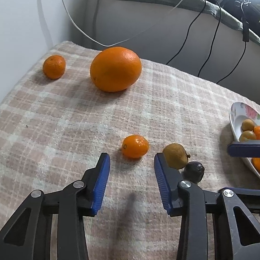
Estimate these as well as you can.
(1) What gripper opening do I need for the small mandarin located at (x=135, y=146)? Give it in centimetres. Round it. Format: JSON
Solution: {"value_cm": 3}
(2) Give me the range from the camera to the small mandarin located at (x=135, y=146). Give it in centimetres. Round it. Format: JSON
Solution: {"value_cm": 14}
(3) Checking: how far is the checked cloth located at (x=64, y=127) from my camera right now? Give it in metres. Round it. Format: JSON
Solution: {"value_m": 0.15}
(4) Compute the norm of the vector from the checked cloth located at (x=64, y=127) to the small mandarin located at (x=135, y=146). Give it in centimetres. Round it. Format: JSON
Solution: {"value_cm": 8}
